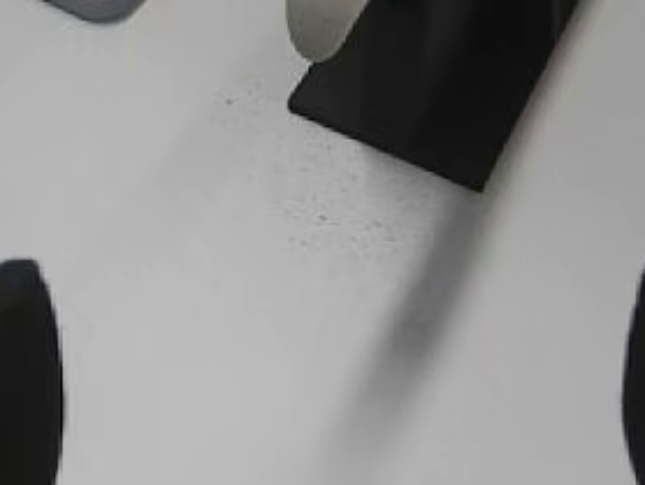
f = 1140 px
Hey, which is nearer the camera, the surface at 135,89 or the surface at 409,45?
the surface at 409,45
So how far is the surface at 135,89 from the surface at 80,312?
about 9.2 centimeters
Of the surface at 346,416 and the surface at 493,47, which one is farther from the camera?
the surface at 493,47
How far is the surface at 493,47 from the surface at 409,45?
about 8.4 centimeters
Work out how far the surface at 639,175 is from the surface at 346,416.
about 14.2 centimeters
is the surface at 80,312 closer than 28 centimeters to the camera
no
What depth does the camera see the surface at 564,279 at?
about 38.6 centimeters
